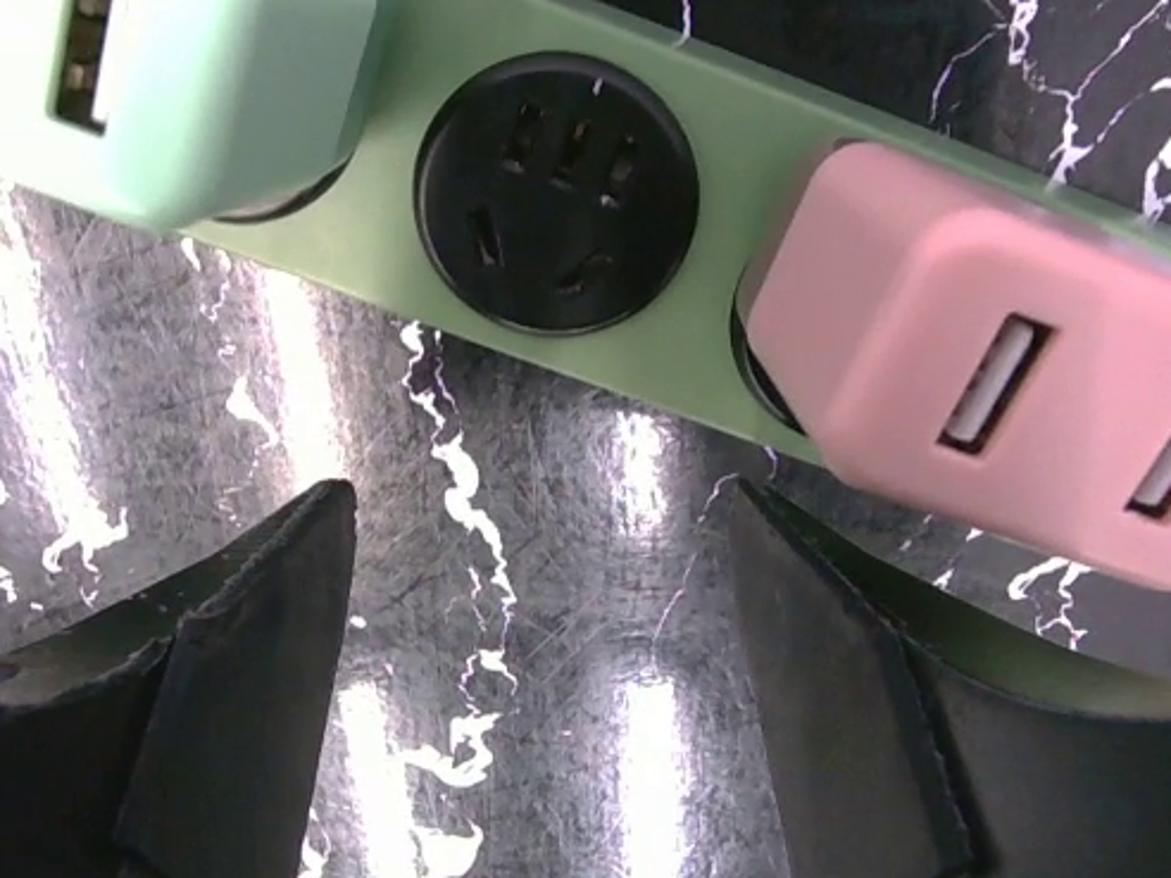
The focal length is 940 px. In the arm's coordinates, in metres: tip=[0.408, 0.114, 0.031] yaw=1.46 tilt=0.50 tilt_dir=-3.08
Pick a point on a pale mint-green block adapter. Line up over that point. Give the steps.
Pale mint-green block adapter: pixel (63, 3)
Where the gripper would land: (548, 445)
Offset right in the image ≈ -0.027 m
Offset up in the image ≈ 0.074 m
Image right, in the arm's axes = (cos(yaw), sin(yaw)) = (cos(1.46), sin(1.46)) = (0.111, 0.994)
Image up, in the arm's axes = (-sin(yaw), cos(yaw)) = (-0.994, 0.111)
Move = offset right × image right + offset up × image up = -0.027 × (0.111, 0.994) + 0.074 × (-0.994, 0.111) = (-0.077, -0.019) m
Goal = tip + move = (0.408, 0.114) + (-0.077, -0.019) = (0.331, 0.095) m
Distance to move = √((-0.077)² + (-0.019)²) = 0.079 m
Lined up to begin with (within 0.02 m)? 0.079 ≥ 0.02, so no
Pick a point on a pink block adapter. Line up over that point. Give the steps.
Pink block adapter: pixel (1015, 396)
Where the gripper would land: (548, 445)
Offset right in the image ≈ 0.046 m
Offset up in the image ≈ 0.043 m
Image right, in the arm's axes = (cos(yaw), sin(yaw)) = (cos(1.46), sin(1.46)) = (0.111, 0.994)
Image up, in the arm's axes = (-sin(yaw), cos(yaw)) = (-0.994, 0.111)
Move = offset right × image right + offset up × image up = 0.046 × (0.111, 0.994) + 0.043 × (-0.994, 0.111) = (-0.038, 0.050) m
Goal = tip + move = (0.408, 0.114) + (-0.038, 0.050) = (0.370, 0.164) m
Distance to move = √((-0.038)² + 0.050²) = 0.063 m
Lined up to begin with (within 0.02 m)? 0.063 ≥ 0.02, so no
